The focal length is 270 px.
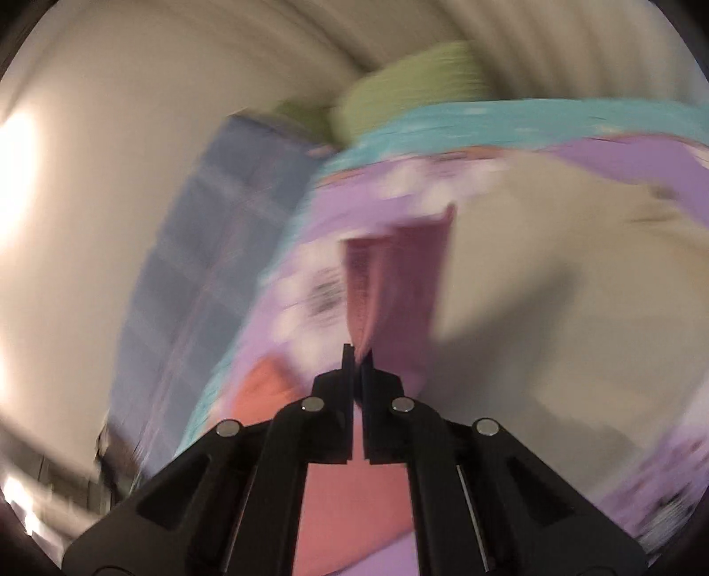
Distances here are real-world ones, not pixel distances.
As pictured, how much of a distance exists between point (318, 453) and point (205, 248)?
0.92 meters

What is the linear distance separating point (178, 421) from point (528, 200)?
3.662 feet

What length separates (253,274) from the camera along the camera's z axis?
80.9cm

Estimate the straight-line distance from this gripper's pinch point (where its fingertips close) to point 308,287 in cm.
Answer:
36.0

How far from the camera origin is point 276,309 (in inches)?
20.19

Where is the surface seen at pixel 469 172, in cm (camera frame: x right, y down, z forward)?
(15.7, -14.9, 33.0)

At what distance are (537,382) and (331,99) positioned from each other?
1170 mm

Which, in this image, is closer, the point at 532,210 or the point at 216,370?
the point at 532,210

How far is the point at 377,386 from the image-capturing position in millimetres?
87

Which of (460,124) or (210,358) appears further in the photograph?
(210,358)

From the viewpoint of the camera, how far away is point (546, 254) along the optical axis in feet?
0.66

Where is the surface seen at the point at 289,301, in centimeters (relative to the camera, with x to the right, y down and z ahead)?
(-12.2, 3.8, 49.5)

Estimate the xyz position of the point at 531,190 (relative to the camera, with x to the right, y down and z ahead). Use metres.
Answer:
(0.191, -0.098, 0.239)

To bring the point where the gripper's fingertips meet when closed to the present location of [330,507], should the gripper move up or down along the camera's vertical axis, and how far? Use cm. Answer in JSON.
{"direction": "down", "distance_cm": 16.6}

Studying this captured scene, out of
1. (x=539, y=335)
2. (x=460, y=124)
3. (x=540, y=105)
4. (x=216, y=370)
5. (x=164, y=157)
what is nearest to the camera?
(x=539, y=335)

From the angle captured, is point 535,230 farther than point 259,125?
No

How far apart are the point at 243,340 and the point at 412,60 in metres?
0.75

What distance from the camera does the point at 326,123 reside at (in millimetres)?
950

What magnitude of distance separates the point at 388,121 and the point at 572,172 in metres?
0.43

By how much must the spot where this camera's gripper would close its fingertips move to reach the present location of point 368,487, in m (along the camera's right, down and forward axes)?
(0.009, 0.119, 0.033)

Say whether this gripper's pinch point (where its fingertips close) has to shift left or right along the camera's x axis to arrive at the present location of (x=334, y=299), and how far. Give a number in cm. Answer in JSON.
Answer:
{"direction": "left", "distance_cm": 3.3}

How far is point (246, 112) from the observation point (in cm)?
83.2

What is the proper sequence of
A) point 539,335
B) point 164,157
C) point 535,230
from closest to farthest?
point 539,335
point 535,230
point 164,157

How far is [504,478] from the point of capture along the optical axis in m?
0.04

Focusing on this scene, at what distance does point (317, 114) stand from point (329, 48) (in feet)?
1.02

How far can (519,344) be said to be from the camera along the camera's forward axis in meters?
0.19

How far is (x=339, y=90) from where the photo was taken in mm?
865
